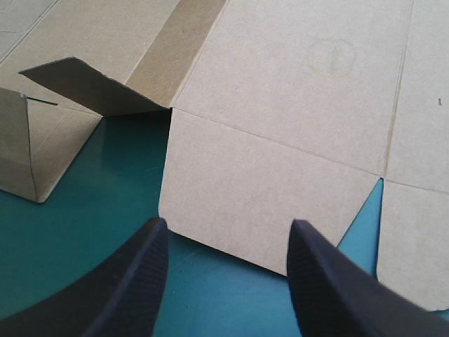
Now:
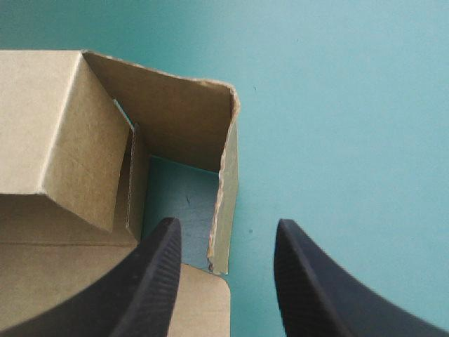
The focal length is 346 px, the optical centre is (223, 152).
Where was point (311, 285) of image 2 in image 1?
on the gripper
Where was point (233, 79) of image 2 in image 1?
out of view
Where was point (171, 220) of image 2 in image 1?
on the gripper
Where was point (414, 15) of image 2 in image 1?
out of view
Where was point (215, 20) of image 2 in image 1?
out of view
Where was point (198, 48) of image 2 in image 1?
out of view
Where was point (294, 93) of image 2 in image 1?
out of view
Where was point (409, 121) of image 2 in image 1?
out of view
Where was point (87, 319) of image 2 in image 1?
on the gripper
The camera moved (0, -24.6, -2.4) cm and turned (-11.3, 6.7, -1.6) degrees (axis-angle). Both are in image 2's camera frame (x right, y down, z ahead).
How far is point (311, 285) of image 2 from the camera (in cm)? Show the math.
In image 1: it moves with the camera, so can't triangulate
Depth ≈ 8.0 cm
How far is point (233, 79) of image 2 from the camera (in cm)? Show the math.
In image 1: out of view, so can't triangulate
Depth ≈ 42.8 cm
